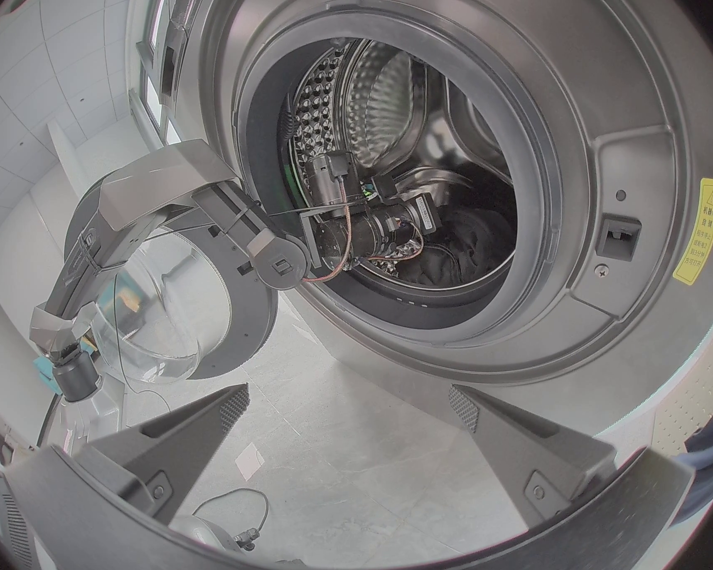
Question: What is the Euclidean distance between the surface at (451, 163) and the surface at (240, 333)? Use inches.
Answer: 19.7 inches

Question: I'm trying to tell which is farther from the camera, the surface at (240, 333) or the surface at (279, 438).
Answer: the surface at (279, 438)

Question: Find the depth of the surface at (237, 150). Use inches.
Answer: 8.0 inches

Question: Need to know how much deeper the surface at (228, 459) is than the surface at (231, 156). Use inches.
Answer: 9.6 inches

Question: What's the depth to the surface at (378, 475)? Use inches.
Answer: 14.6 inches

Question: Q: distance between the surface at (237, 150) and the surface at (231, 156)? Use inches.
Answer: 1.5 inches

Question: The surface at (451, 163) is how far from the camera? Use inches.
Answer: 13.1 inches

